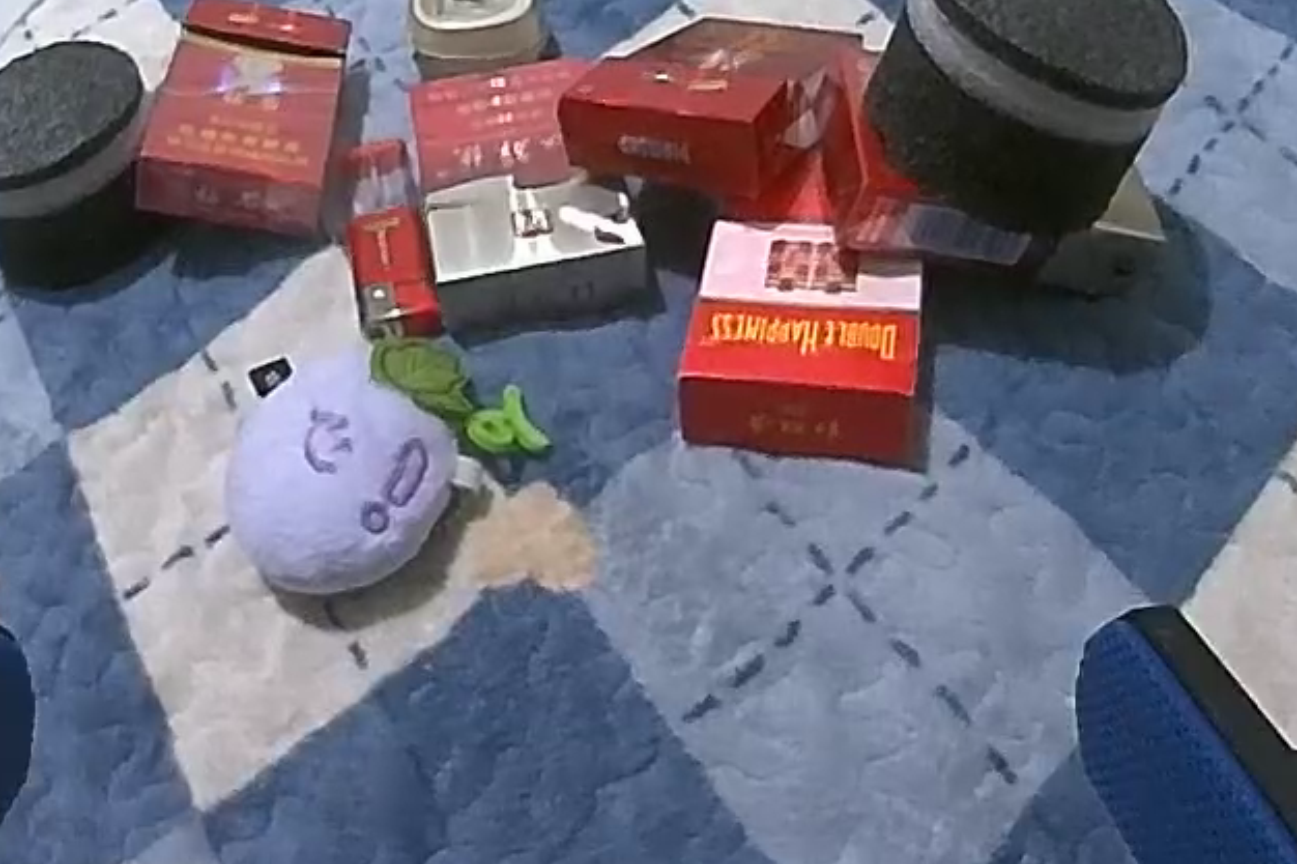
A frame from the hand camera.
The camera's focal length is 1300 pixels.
Prompt: Suppose two grippers wait at opposite side edges of the image. Which one, left or right, has the longer reach to the plush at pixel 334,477?
Response: Right

Prompt: Suppose the right side of the image were blacked out. Would the small red box at pixel 243,121 be hidden?
Response: No

